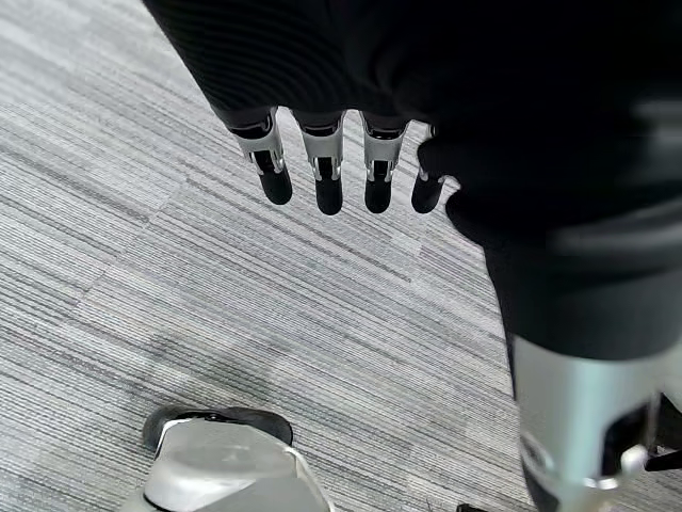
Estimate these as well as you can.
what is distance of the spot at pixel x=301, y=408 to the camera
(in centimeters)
About 49.8cm.
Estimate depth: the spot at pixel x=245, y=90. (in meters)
The depth is 0.085m.
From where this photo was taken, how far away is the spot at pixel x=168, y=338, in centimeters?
Close to 47.8cm.
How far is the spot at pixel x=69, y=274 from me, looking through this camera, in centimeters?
The camera is 46.8cm from the spot at pixel x=69, y=274.
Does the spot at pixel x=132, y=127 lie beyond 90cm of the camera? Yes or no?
no
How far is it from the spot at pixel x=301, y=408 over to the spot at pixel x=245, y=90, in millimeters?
About 482mm.
